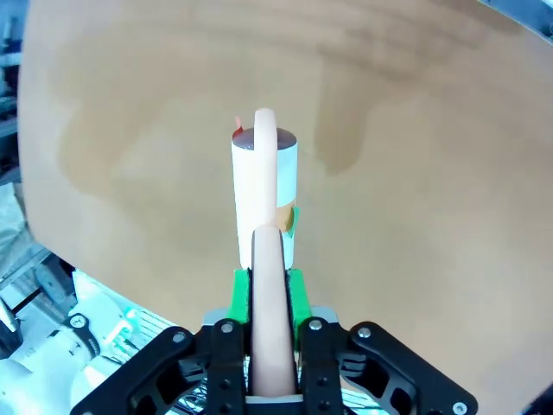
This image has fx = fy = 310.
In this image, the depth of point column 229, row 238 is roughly 41.1 centimeters.
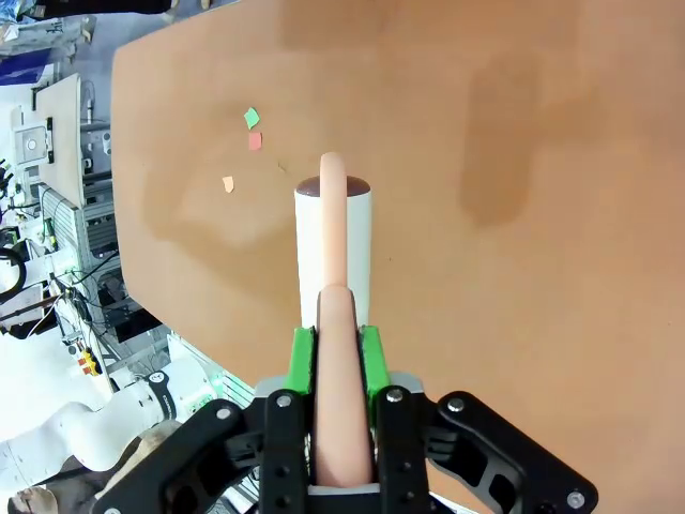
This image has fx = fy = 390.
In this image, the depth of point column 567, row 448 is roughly 32.2 centimeters.
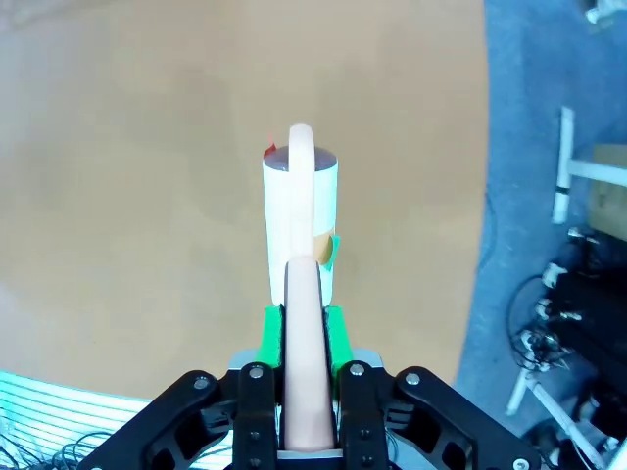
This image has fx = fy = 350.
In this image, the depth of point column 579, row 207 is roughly 120.8 centimeters.
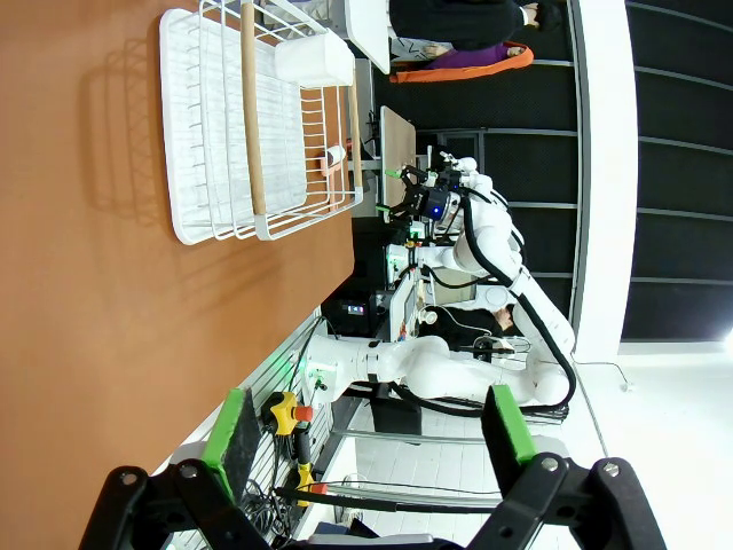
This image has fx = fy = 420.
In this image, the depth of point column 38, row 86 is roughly 26.1 centimeters.
